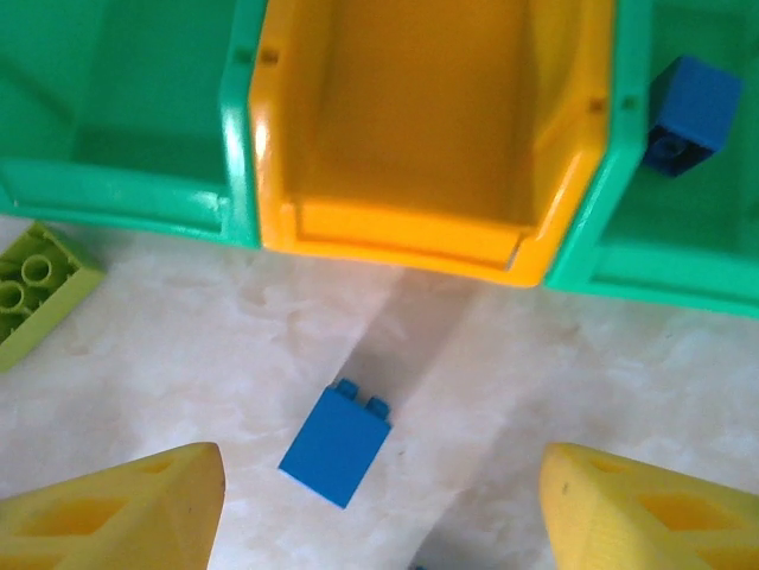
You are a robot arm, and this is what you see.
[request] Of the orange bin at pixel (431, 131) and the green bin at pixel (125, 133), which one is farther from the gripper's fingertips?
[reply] The green bin.
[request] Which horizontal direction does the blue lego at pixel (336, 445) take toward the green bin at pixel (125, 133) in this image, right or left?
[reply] Left.
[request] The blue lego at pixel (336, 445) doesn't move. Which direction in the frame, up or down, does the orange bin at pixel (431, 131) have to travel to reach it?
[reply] Down.
